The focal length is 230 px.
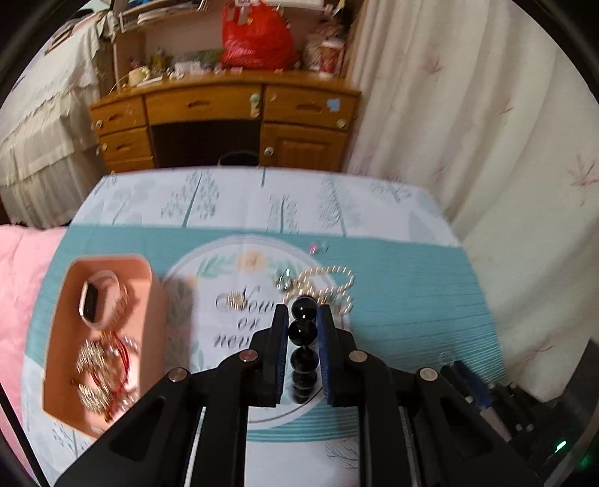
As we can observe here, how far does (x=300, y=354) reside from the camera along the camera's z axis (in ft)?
0.370

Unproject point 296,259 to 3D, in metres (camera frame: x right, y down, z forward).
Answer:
(-0.003, 0.006, 0.259)

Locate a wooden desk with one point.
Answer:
(225,124)

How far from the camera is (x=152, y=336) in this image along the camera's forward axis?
158 mm

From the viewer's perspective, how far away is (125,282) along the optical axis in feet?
0.673

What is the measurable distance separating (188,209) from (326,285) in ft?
0.679

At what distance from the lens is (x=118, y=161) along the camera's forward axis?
0.797 m

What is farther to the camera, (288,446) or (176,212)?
(176,212)

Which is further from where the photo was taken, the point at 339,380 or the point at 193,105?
the point at 193,105

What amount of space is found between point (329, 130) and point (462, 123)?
0.565 m

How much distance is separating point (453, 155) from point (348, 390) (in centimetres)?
47.3

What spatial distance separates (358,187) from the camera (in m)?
0.362

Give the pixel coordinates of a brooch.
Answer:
(285,279)

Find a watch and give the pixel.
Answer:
[92,300]

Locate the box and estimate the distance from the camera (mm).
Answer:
[150, 296], 165 mm

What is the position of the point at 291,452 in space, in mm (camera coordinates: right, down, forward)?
(-6, 165, 138)

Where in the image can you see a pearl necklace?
(322, 287)

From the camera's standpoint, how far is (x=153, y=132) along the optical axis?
749 mm

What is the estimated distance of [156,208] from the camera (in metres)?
0.281

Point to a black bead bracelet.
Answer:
[303,332]

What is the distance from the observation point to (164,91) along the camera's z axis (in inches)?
23.66

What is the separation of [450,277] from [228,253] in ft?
0.961

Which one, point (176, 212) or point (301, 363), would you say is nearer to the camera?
point (301, 363)
